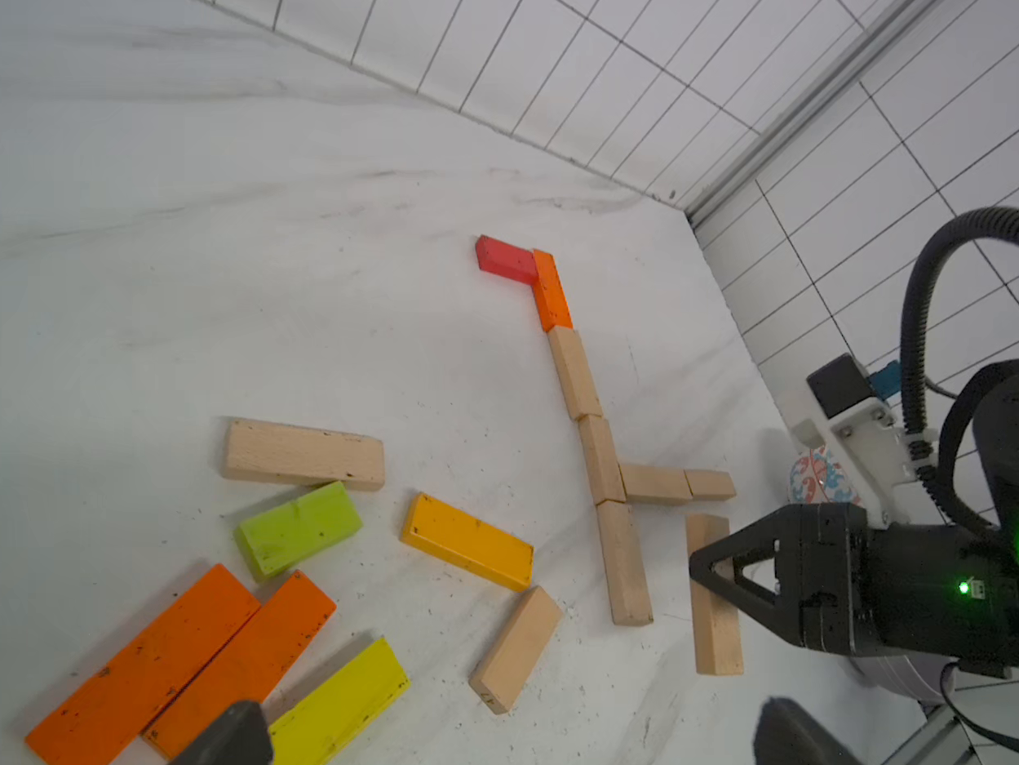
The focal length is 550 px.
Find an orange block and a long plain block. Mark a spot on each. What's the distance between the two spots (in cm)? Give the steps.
Orange block: at (87, 731), depth ≈ 21.7 cm
Long plain block: at (321, 724), depth ≈ 26.2 cm
Difference across the image ≈ 8.1 cm
Depth difference = 26.2 - 21.7 = 4.5 cm
Total distance = √(difference across the image² + depth difference²) = √(8.1² + 4.5²) = 9.3 cm
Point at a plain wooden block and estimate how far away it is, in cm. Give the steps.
Position in the image: (507, 666)
Edge pixels: (485, 702), (551, 598)
Size in pixels = √((551 - 485)² + (702 - 598)²) = 123 px
Physical size ≈ 7.6 cm
Distance = focal length · physical size / size in pixels = 550 · 7.6 / 123 = 34.0 cm
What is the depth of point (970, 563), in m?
0.240
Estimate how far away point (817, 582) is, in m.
0.266
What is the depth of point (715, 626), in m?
0.318
